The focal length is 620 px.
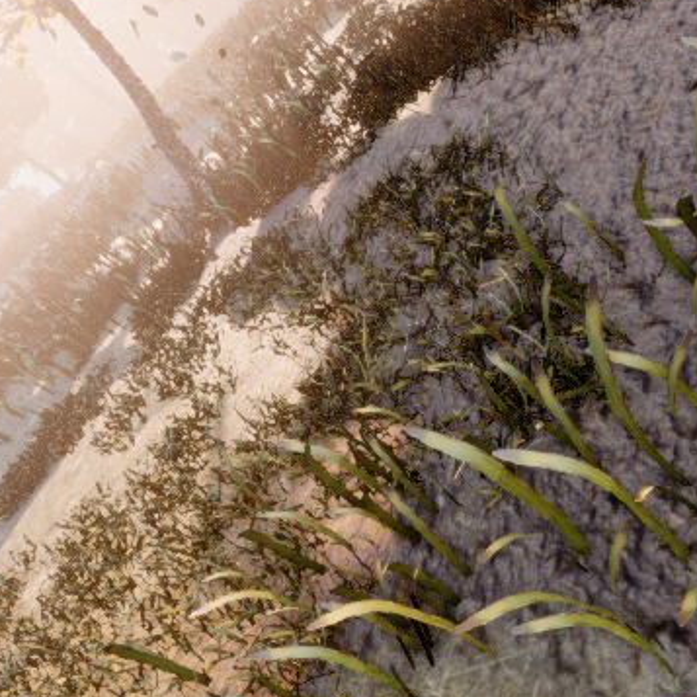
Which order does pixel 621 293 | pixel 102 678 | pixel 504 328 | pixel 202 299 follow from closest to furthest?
pixel 621 293 → pixel 504 328 → pixel 102 678 → pixel 202 299

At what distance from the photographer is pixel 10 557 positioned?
1046 cm

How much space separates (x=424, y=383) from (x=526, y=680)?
90.6 inches

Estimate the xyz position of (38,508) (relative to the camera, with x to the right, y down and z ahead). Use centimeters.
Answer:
(-565, 292, 1106)

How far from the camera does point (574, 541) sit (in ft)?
9.89

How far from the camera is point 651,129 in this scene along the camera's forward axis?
4898mm

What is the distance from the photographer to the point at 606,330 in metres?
3.84

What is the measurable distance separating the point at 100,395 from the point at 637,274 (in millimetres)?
10755

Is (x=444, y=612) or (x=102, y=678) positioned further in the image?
(x=102, y=678)

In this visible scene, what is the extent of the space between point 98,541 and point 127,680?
288 cm

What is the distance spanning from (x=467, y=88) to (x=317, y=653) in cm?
754

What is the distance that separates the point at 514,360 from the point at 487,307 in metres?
0.61

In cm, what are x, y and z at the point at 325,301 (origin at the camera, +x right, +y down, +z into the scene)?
(-27, -50, 685)

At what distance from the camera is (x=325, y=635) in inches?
149

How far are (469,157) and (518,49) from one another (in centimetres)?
223

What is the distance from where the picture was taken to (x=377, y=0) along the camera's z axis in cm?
1719

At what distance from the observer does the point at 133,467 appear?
8937 millimetres

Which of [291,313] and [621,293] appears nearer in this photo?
[621,293]

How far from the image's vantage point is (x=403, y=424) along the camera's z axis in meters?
4.88

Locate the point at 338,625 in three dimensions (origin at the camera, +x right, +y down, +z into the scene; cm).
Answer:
(-7, 180, 397)

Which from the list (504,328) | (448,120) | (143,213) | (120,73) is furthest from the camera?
(143,213)

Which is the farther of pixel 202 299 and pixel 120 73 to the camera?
pixel 120 73

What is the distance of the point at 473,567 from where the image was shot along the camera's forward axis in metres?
3.52
